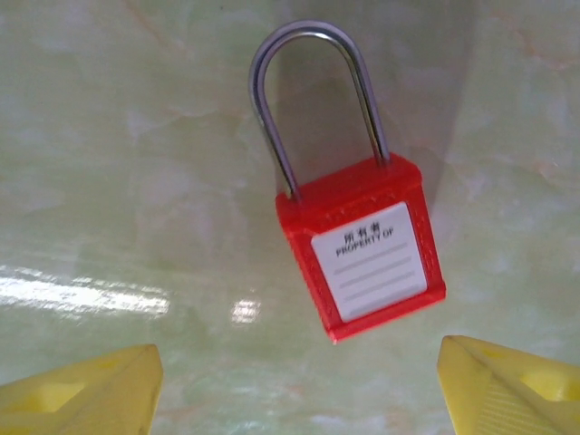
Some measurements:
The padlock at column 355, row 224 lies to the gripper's right.
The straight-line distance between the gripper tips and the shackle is 83 millimeters.
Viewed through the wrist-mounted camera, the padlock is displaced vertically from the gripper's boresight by 32 millimeters up.
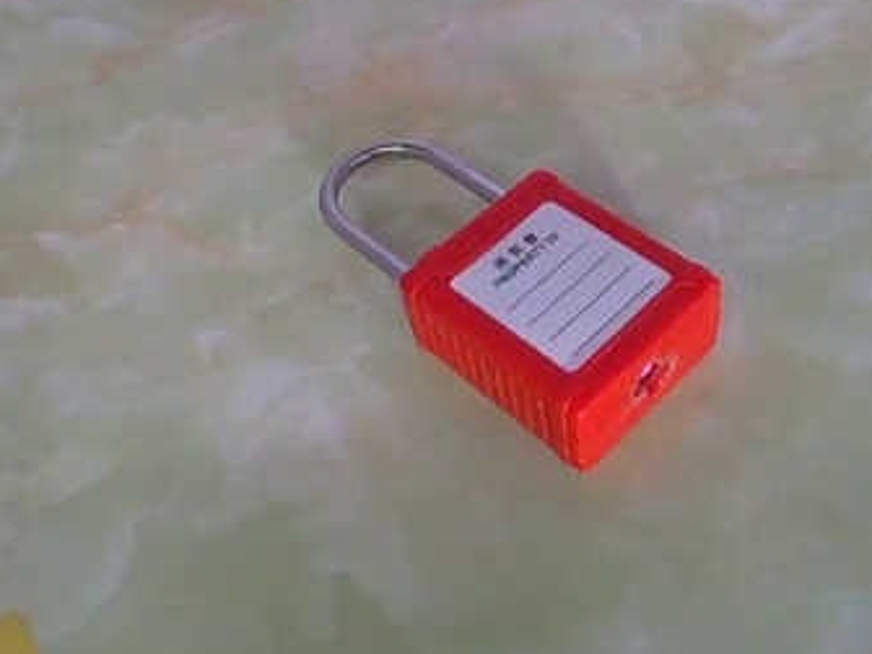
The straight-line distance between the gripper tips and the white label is 93 millimeters.
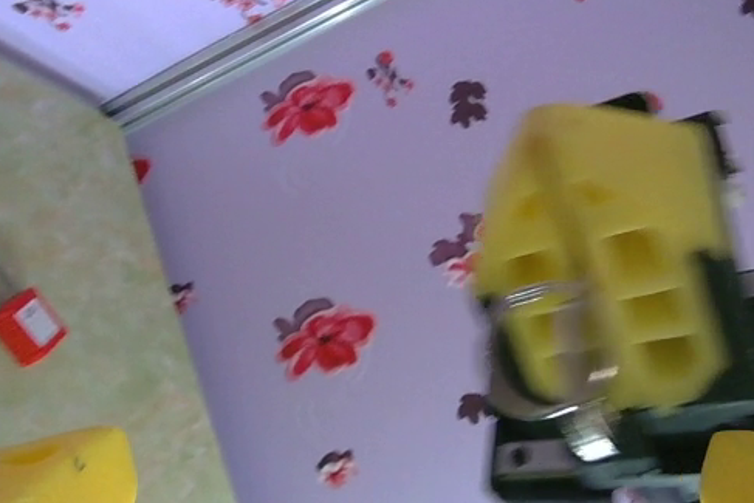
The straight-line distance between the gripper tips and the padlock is 441 millimeters.
